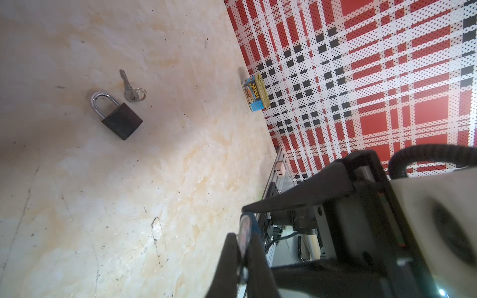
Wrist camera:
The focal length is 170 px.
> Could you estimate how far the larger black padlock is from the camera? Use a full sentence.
The distance from the camera to the larger black padlock is 7.5in.
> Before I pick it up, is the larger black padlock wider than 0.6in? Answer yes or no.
yes
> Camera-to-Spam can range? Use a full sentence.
Relative to the camera, the Spam can sits at a depth of 19.4in.
